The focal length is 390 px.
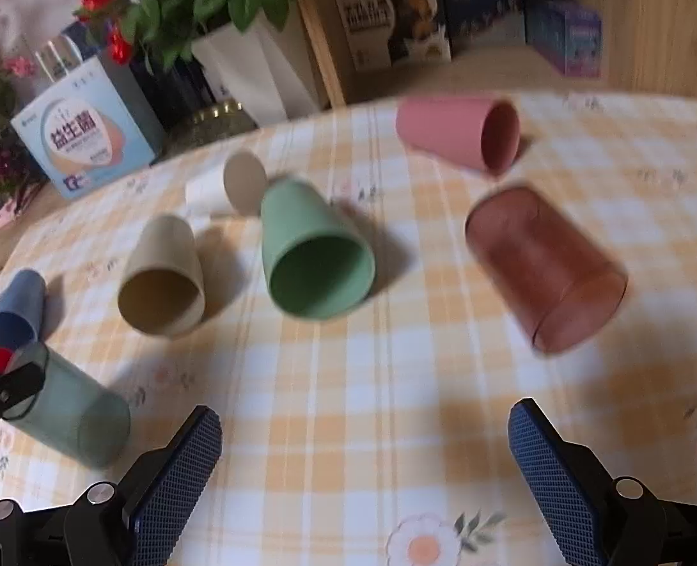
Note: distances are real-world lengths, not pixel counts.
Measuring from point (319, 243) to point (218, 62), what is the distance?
0.326m

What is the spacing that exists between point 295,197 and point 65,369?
0.674ft

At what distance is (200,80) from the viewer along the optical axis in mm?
689

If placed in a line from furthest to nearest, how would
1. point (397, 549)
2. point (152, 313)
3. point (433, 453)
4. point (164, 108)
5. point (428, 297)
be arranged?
point (164, 108) > point (152, 313) > point (428, 297) > point (433, 453) > point (397, 549)

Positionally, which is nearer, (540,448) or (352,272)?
(540,448)

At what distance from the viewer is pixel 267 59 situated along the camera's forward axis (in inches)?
17.27

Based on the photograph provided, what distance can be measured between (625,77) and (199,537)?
2.298 ft

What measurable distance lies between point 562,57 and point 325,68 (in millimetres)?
378

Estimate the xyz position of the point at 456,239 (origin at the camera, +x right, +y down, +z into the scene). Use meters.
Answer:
(0.083, -0.034, 0.298)

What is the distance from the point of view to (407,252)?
0.987ft

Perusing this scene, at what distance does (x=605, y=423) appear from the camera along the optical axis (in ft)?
0.594

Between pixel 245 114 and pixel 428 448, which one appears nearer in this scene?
pixel 428 448

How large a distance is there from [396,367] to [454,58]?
60.2cm

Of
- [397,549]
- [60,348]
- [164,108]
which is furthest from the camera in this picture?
[164,108]

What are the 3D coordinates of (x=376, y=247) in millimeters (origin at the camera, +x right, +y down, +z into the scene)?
(22, -28, 312)

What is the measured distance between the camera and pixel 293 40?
44.0cm

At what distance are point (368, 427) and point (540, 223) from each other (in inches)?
6.11

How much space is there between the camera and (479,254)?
0.242 m

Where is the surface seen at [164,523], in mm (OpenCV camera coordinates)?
(-43, 55, 72)

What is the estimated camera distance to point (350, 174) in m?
0.387

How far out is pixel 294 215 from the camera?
25.6 centimetres

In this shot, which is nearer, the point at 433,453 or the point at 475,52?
the point at 433,453

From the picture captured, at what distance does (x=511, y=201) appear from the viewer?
22.5cm
